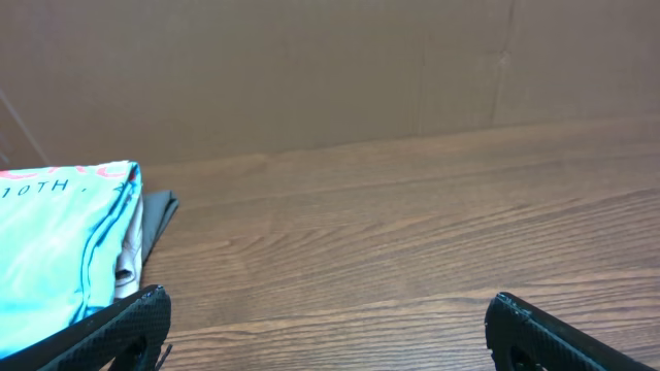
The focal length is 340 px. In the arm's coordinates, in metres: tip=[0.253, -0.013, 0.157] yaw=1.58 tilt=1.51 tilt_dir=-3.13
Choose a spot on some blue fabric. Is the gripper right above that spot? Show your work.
Blue fabric: pixel (67, 205)
Spot straight below the gripper: below the image
Offset right in the image ≈ -0.266 m
Offset up in the image ≈ 0.208 m
Image right, in the arm's axes = (cos(yaw), sin(yaw)) = (cos(1.58), sin(1.58)) = (-0.009, 1.000)
Image up, in the arm's axes = (-sin(yaw), cos(yaw)) = (-1.000, -0.009)
Move = offset right × image right + offset up × image up = -0.266 × (-0.009, 1.000) + 0.208 × (-1.000, -0.009) = (-0.206, -0.268) m
Goal = tip + move = (0.253, -0.013) + (-0.206, -0.268) = (0.047, -0.281) m
Length of the move = √((-0.206)² + (-0.268)²) = 0.338 m
Lined up (within 0.02 m)? 0.338 ≥ 0.02, so no
